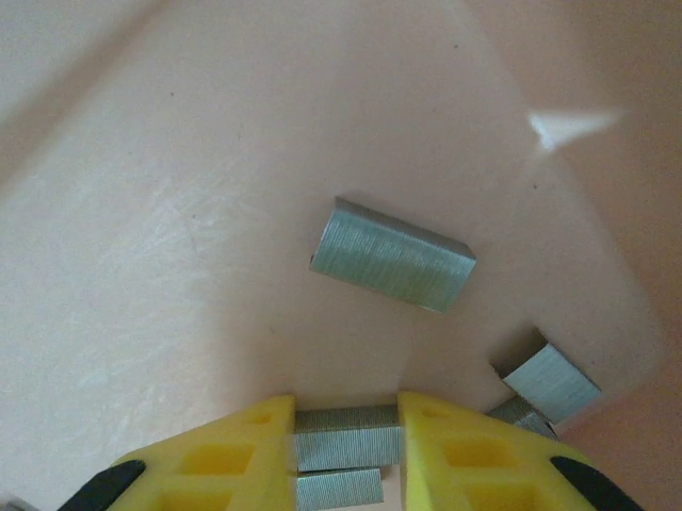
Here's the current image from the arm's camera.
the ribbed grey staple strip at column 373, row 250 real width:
1.3 centimeters.
